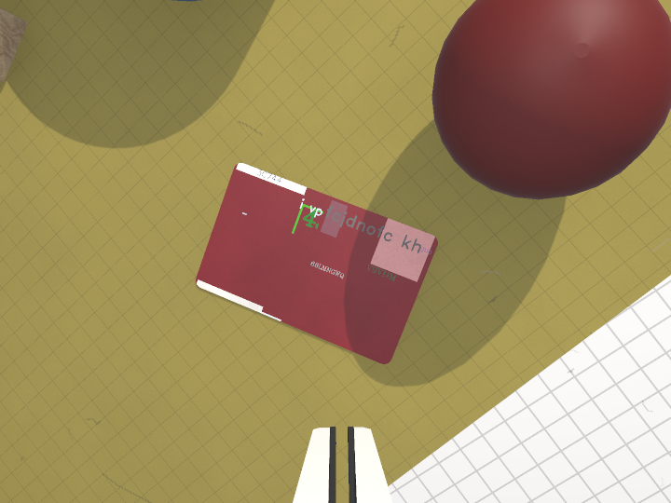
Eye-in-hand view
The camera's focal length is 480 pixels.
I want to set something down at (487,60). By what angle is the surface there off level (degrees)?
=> about 36 deg
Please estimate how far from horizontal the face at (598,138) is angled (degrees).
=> about 37 deg
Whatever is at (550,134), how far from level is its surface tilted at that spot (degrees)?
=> about 37 deg
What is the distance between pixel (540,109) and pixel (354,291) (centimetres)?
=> about 9.7 centimetres
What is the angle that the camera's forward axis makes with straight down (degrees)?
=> about 10 deg
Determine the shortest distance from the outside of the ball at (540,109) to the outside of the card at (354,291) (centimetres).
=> about 3.0 centimetres
